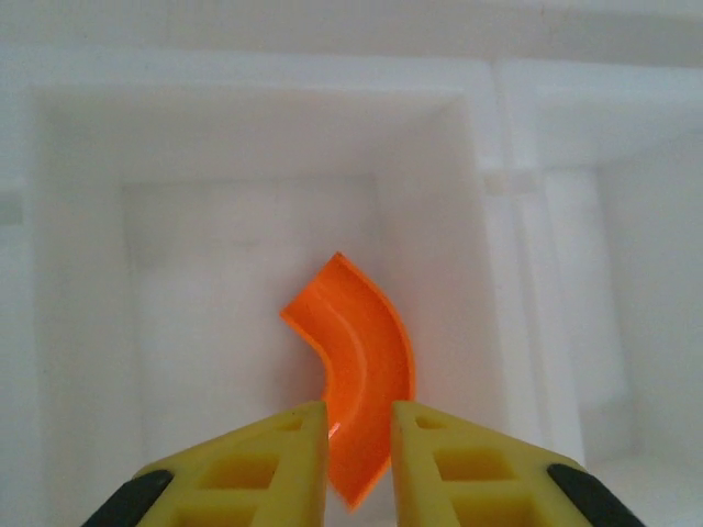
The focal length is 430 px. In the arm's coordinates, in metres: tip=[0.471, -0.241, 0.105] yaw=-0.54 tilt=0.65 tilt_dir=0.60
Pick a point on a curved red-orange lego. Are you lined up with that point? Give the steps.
Curved red-orange lego: at (357, 351)
Where the gripper would land if lowered vertically: (297, 378)
Gap right in the picture ≈ 0.015 m
Gap up in the picture ≈ 0.011 m
Picture right, in the arm's axes = (cos(yaw), sin(yaw)) = (cos(-0.54), sin(-0.54)) = (0.858, -0.514)
Picture up, in the arm's axes = (-sin(yaw), cos(yaw)) = (0.514, 0.858)
Move = gap right · picture right + gap up · picture up = 0.015 · (0.858, -0.514) + 0.011 · (0.514, 0.858) = (0.019, 0.002) m
New position = tip + move = (0.471, -0.241) + (0.019, 0.002) = (0.490, -0.239) m
Distance to move = √(0.019² + 0.002²) = 0.019 m
Lined up (within 0.02 m)? 0.019 < 0.02, so yes
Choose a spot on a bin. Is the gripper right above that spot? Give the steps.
Bin: at (472, 220)
Where the gripper would land if lowered vertically: (297, 378)
Gap right in the picture ≈ 0.036 m
Gap up in the picture ≈ 0.049 m
Picture right, in the arm's axes = (cos(yaw), sin(yaw)) = (cos(-0.54), sin(-0.54)) = (0.858, -0.514)
Picture up, in the arm's axes = (-sin(yaw), cos(yaw)) = (0.514, 0.858)
Move = gap right · picture right + gap up · picture up = 0.036 · (0.858, -0.514) + 0.049 · (0.514, 0.858) = (0.056, 0.024) m
New position = tip + move = (0.471, -0.241) + (0.056, 0.024) = (0.527, -0.217) m
Distance to move = √(0.056² + 0.024²) = 0.061 m
Lined up (within 0.02 m)? 0.061 ≥ 0.02, so no
